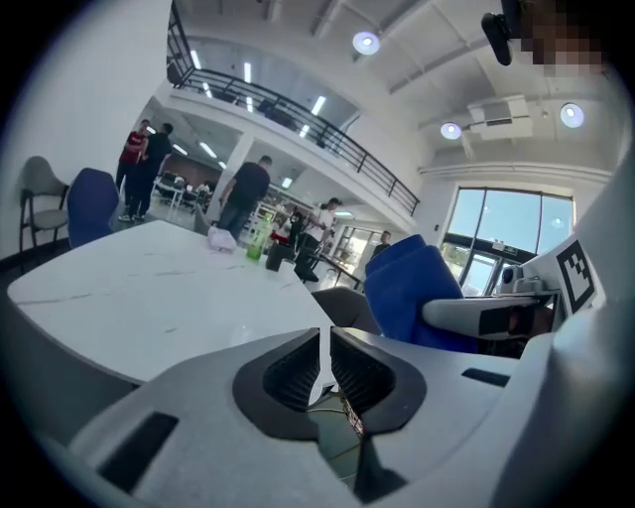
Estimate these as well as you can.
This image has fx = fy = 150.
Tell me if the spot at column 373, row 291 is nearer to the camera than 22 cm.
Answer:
yes
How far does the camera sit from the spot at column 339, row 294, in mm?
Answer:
approx. 619 mm
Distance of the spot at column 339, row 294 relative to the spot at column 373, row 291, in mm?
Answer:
approx. 499 mm
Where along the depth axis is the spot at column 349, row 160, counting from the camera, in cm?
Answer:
approx. 367 cm
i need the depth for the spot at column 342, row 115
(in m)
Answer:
approx. 4.31 m
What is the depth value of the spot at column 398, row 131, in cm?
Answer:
approx. 382 cm
